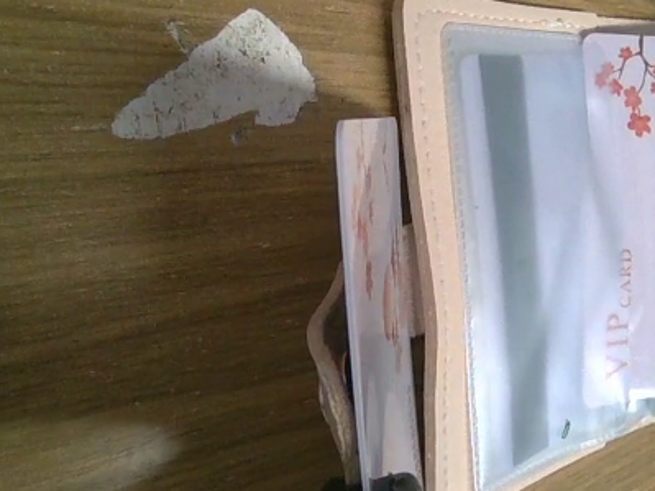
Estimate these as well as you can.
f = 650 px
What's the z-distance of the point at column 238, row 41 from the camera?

It's about 105mm away.

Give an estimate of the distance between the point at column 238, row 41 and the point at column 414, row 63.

Straight line: 32mm.

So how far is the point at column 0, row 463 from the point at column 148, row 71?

They're about 60mm apart.

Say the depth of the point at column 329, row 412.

102mm from the camera.

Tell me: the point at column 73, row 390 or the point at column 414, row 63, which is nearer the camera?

The point at column 73, row 390 is the nearer one.

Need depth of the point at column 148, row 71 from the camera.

98mm.

